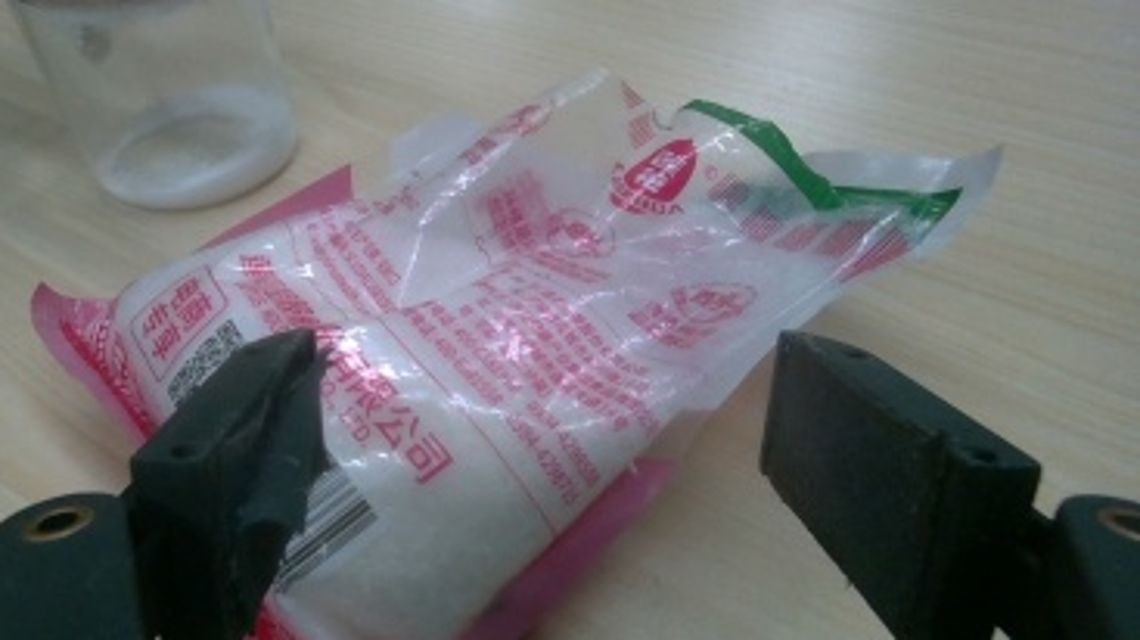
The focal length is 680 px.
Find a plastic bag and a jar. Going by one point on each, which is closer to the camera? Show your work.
Plastic bag: pixel (548, 293), depth ≈ 15.9 cm
Jar: pixel (144, 20), depth ≈ 19.9 cm
Comparison: 15.9 < 19.9
Answer: plastic bag
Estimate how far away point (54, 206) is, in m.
0.25
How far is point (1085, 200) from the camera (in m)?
0.25
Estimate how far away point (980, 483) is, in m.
0.06
